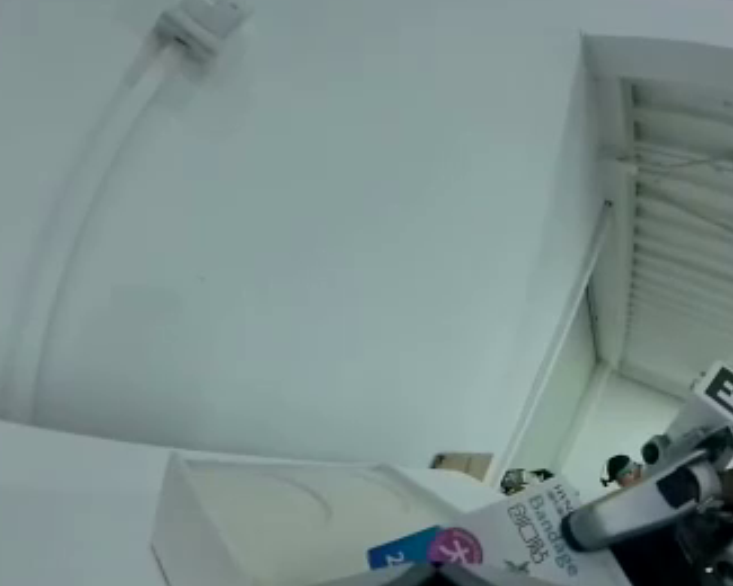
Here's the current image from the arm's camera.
**Question:** Kindly provide the distance between the carton at pixel (x=508, y=544) and point (x=601, y=95). (Unit: centimeters) Round it. Format: JSON
**Answer:** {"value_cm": 195}

**Question:** From this vantage point, how far off is the carton at pixel (x=508, y=544) (centimeters)? Round it. Format: JSON
**Answer:** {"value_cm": 13}

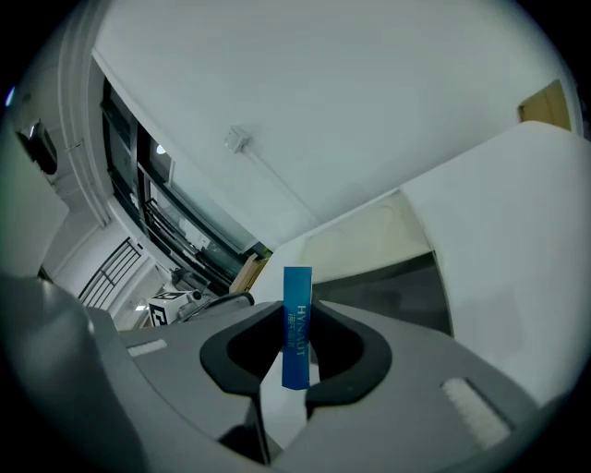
**Question:** Kindly provide the distance between the tray at pixel (x=392, y=289) and point (x=331, y=136). (Unit: centimeters) Round it. Format: JSON
**Answer:** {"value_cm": 47}

**Question:** From this vantage point, how far off is point (x=326, y=112) (centimeters)? Round it. Format: JSON
**Answer:** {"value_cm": 36}

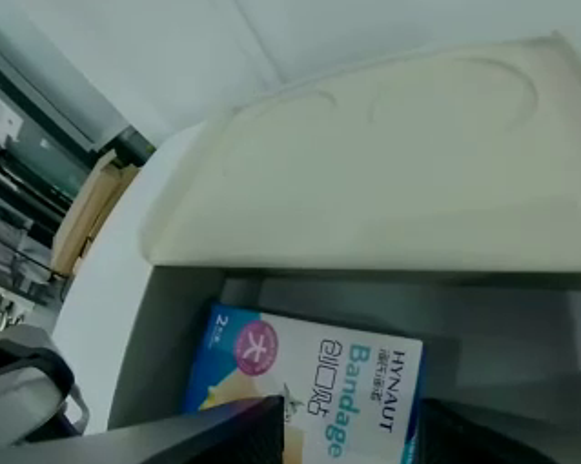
**Question:** Kindly provide the distance between the open box at pixel (x=550, y=344) and the pale lid at pixel (x=401, y=162). (Unit: centimeters) Round it. Format: JSON
**Answer:** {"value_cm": 11}

**Question:** From this vantage point, how far off is the open box at pixel (x=550, y=344) (centimeters)? Round it. Format: JSON
**Answer:** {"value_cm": 8}

